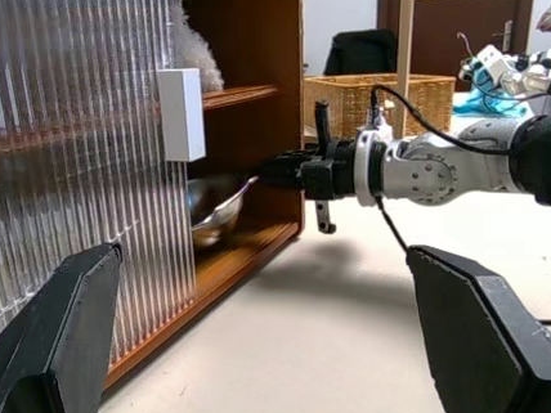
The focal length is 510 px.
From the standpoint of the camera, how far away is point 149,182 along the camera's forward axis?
0.33 m

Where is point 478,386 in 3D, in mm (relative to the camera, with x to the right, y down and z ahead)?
(32, 29, 82)

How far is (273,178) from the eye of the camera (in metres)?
0.51

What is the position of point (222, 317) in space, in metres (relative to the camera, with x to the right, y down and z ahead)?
(-0.043, 0.090, 0.402)

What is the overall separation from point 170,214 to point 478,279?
28.4cm

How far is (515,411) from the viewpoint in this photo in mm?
73

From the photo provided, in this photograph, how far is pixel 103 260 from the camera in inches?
3.70

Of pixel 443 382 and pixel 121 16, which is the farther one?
pixel 121 16

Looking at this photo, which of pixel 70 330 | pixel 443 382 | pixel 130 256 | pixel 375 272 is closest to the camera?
pixel 70 330

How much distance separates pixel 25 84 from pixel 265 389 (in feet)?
0.74

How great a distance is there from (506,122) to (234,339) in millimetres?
268

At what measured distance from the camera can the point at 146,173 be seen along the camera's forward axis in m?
0.33

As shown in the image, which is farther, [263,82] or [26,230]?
[263,82]

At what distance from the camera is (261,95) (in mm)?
483

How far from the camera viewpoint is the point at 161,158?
340 millimetres

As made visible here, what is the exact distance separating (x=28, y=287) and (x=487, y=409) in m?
0.23

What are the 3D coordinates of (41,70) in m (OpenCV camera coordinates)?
(-0.118, -0.069, 0.250)

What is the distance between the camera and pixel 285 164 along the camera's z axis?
0.50 meters

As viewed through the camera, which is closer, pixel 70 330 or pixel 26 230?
pixel 70 330

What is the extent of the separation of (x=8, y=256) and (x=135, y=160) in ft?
0.35

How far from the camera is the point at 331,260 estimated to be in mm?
505

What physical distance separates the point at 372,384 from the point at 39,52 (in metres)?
0.27

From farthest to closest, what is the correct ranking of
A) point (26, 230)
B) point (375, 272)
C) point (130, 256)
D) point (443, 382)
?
point (375, 272), point (130, 256), point (26, 230), point (443, 382)
